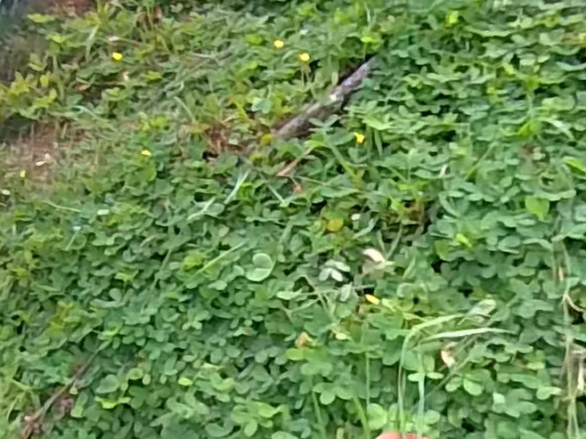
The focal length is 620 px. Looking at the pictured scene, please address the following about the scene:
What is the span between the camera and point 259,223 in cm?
92.8

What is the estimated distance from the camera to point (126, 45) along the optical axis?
4.449ft

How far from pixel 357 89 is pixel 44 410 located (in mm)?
688

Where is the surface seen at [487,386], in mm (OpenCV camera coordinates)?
(205, 182, 700)

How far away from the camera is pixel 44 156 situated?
1231mm

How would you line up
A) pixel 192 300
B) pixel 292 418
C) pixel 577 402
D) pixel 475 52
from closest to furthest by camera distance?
1. pixel 577 402
2. pixel 292 418
3. pixel 192 300
4. pixel 475 52

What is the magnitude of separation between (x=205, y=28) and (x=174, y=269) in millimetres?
657

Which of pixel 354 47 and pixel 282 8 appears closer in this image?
pixel 354 47

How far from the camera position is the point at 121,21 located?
1.383m

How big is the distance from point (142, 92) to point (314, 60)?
0.398 m

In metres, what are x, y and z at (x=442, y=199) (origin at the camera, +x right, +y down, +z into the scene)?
(0.186, -0.026, 0.833)

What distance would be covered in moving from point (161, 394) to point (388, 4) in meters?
0.748

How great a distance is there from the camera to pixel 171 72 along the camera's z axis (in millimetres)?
1265

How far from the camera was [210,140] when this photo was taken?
1.049m

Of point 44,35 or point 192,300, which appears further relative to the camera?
point 44,35

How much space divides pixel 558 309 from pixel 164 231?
1.794ft

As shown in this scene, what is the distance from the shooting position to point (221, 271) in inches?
34.68

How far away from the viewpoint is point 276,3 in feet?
4.414

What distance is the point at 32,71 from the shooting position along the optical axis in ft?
4.509

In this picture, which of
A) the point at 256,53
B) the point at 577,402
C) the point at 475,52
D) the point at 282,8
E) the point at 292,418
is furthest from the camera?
the point at 282,8

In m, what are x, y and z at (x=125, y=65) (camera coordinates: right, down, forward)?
(-0.371, -0.336, 1.332)

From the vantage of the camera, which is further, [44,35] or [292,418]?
[44,35]

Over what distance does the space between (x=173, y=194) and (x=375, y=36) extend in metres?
0.413
